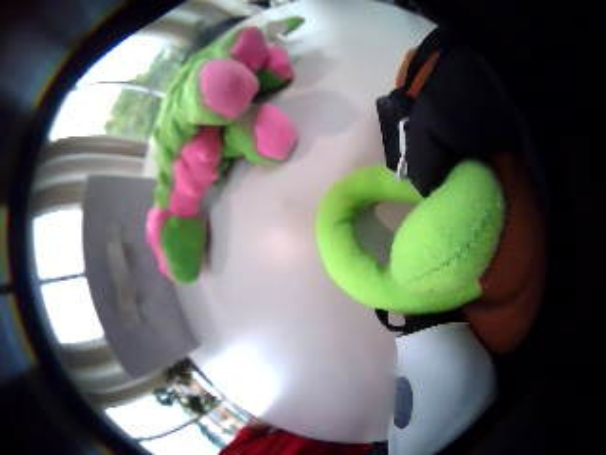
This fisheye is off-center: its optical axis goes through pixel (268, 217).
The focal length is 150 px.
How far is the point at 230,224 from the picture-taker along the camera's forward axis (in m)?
0.117

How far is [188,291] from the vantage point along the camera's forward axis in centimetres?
17.8

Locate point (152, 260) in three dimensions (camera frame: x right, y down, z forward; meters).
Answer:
(-0.182, 0.067, 0.185)

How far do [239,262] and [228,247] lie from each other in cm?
1.7

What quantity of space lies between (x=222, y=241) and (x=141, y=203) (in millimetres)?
181

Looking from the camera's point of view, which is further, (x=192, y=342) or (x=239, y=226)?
(x=192, y=342)

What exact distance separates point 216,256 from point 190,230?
36 mm

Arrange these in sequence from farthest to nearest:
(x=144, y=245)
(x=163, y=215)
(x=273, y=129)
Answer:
(x=144, y=245) > (x=163, y=215) > (x=273, y=129)

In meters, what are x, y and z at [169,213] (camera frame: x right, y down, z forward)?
(-0.077, -0.003, 0.100)

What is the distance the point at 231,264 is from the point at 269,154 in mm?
90

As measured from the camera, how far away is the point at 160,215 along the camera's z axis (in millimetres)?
98

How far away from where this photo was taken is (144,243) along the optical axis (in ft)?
0.597

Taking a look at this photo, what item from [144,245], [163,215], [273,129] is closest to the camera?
[273,129]

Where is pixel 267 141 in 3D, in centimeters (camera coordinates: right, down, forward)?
(-0.1, -4.1, 7.2)

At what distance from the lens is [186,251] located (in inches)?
4.36

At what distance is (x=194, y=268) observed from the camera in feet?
0.389

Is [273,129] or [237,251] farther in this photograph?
[237,251]

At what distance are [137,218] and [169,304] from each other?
0.145 m

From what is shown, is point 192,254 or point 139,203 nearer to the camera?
point 192,254

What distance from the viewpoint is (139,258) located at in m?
0.169

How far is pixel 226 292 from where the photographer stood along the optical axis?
0.414 ft

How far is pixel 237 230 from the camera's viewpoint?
0.368 ft

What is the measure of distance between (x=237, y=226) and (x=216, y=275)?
61 millimetres
